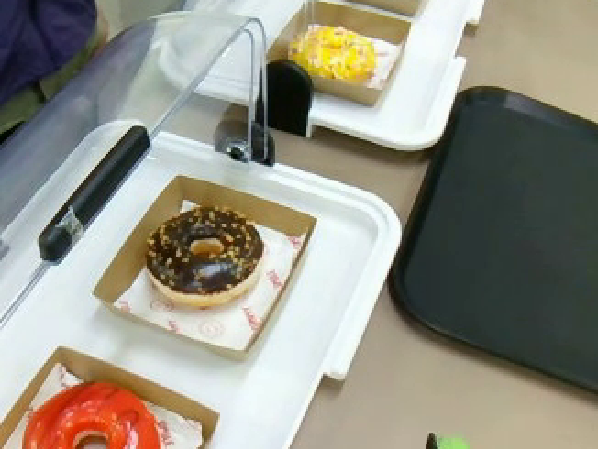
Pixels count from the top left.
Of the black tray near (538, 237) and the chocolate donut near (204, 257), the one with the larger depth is the black tray.
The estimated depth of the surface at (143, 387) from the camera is 0.43 meters.
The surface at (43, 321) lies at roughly 0.49 meters from the camera.
